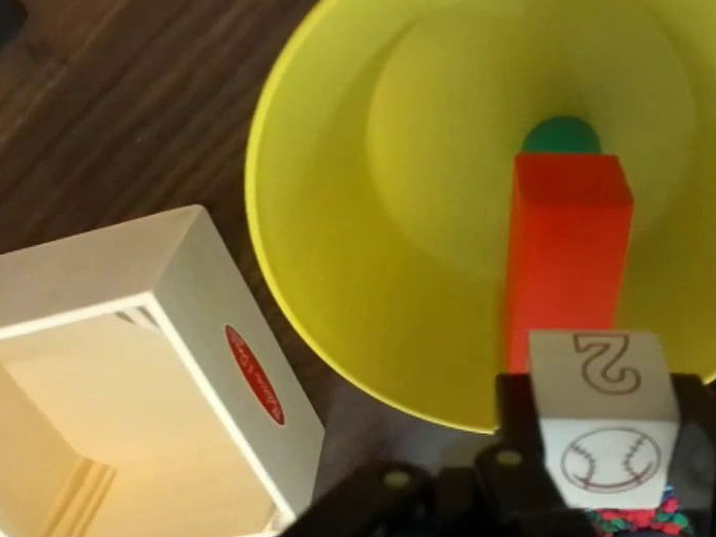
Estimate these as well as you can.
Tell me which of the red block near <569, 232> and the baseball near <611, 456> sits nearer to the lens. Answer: Should be the baseball.
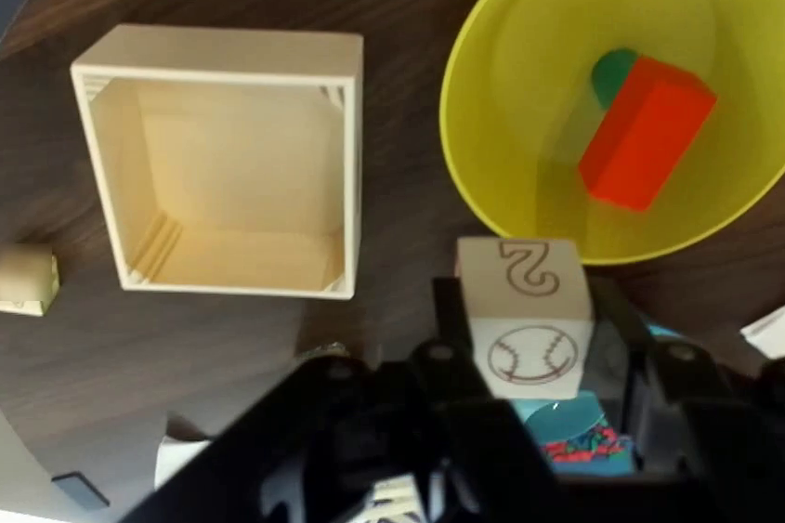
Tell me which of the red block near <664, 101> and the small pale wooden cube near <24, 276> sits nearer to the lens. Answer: Should be the red block.
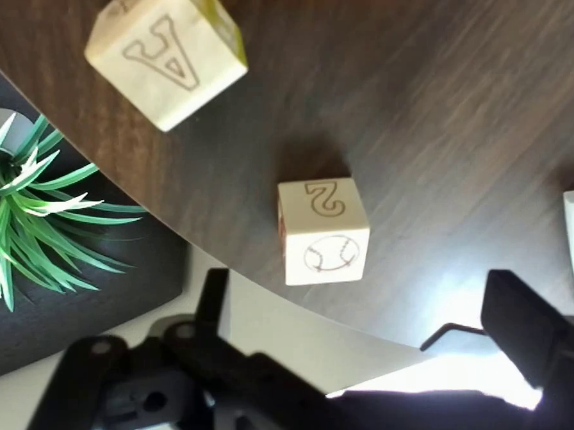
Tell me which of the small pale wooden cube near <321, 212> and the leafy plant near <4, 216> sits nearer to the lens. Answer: Should be the small pale wooden cube.
